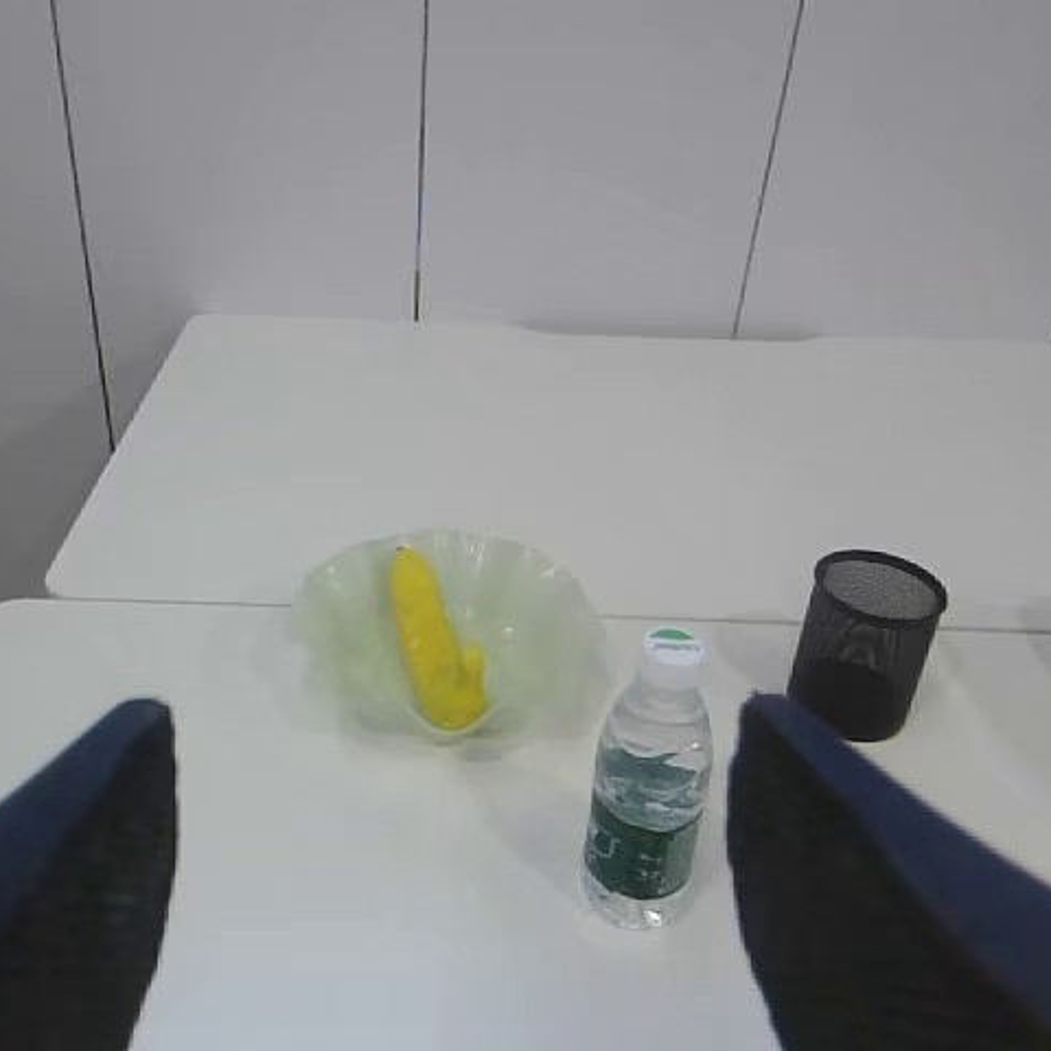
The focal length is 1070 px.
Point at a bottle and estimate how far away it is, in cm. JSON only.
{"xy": [647, 778], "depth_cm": 55.1}
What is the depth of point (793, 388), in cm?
123.5
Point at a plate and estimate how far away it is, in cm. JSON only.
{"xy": [347, 638], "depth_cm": 78.1}
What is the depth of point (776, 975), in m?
0.106
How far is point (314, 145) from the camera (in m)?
1.248
